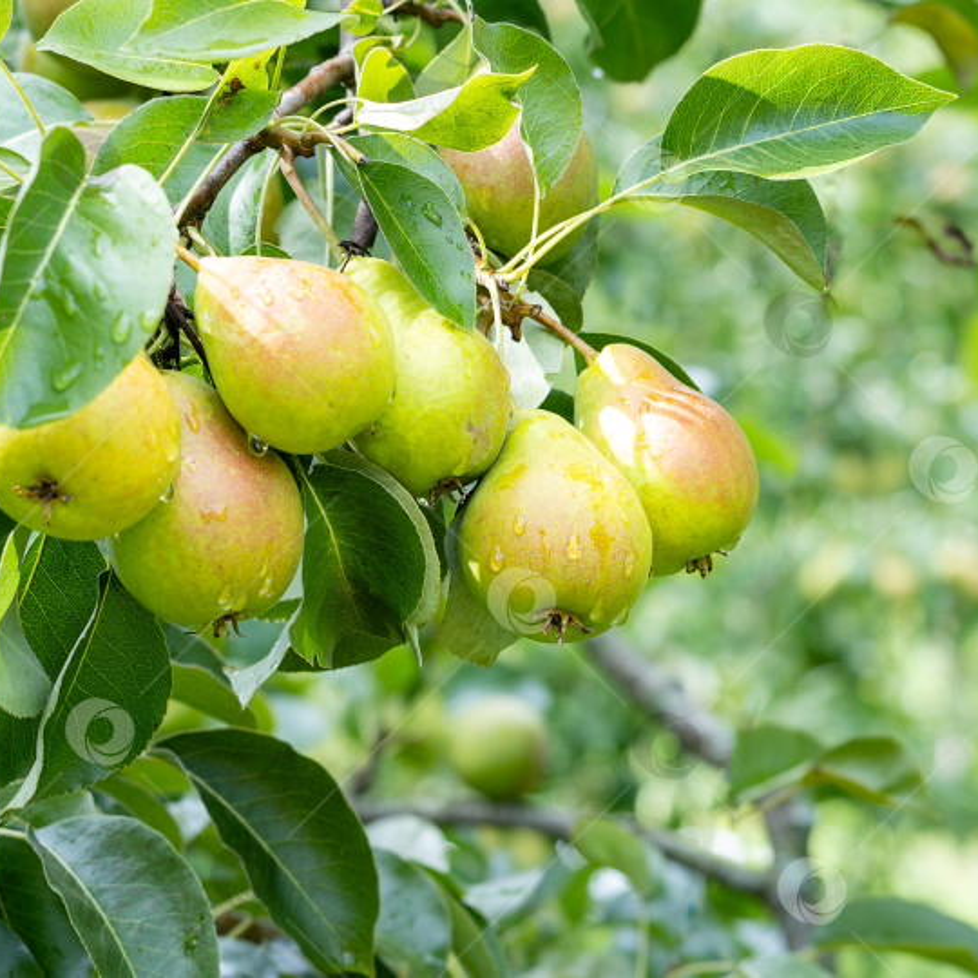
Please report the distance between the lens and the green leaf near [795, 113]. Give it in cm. It's roughly 68.5 centimeters from the lens.
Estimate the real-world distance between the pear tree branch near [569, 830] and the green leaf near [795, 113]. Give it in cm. That's roughly 82.0 centimeters.
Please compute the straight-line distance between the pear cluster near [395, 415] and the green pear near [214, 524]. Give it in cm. It's about 7.1 centimeters.
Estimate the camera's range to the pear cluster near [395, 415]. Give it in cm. 64.6 centimeters.
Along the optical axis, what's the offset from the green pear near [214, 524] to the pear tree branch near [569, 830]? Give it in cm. About 80.1 centimeters.
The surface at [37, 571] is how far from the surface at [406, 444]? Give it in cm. They're about 13.0 centimeters apart.
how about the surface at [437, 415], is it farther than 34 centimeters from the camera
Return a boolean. true
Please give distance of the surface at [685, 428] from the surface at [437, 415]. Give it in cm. About 8.9 centimeters.
